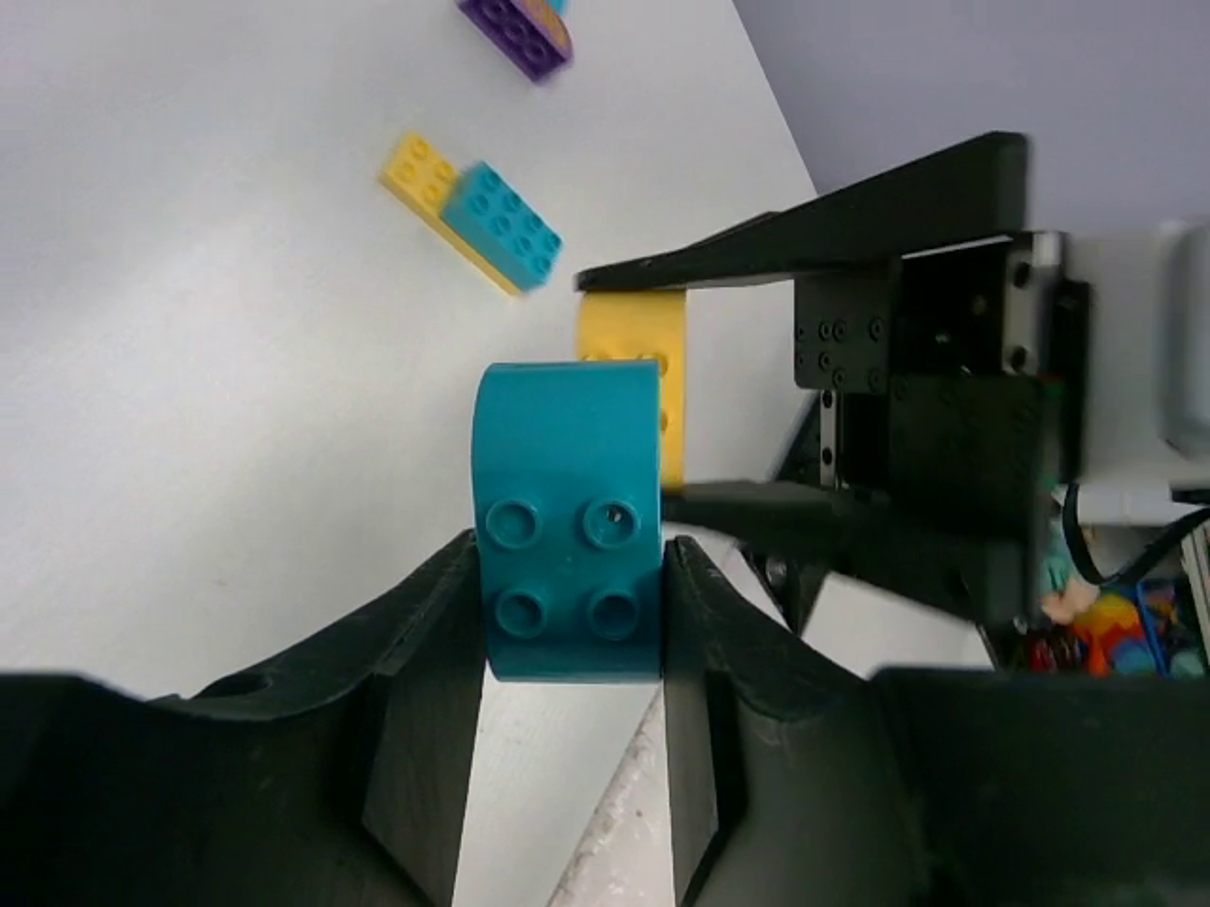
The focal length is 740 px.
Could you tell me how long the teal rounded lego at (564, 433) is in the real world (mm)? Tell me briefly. Roughly 57 mm.
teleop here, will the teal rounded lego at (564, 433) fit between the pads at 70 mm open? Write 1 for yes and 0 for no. 1
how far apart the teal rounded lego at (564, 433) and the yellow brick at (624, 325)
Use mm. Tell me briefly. ~97 mm
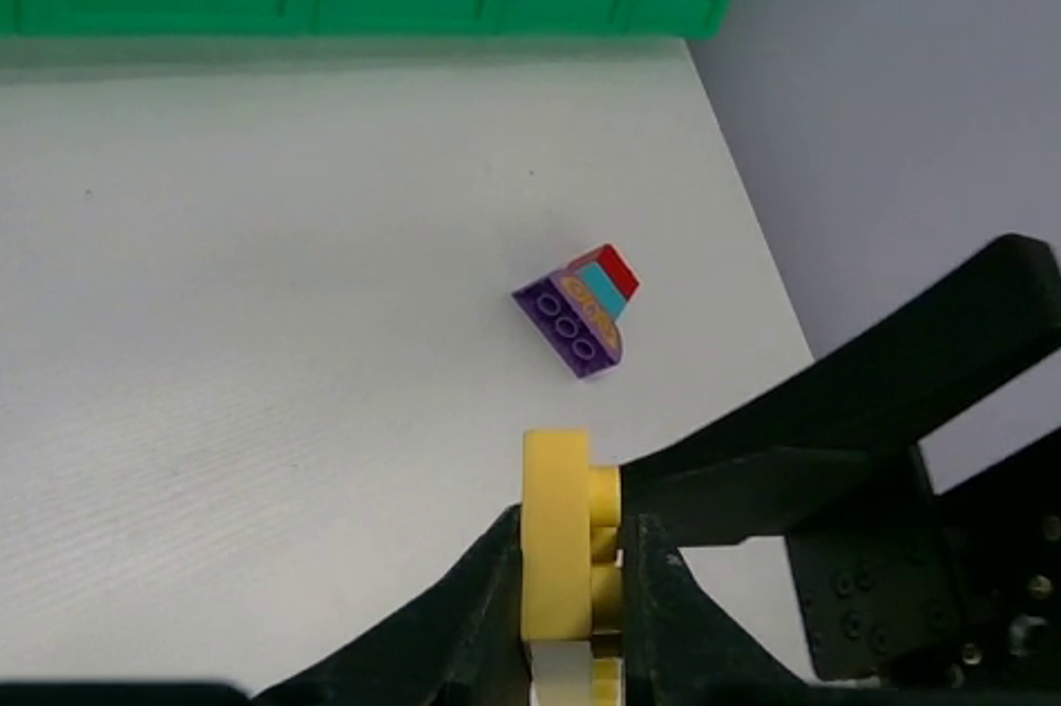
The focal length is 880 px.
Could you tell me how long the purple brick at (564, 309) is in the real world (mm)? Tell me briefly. Roughly 62 mm.
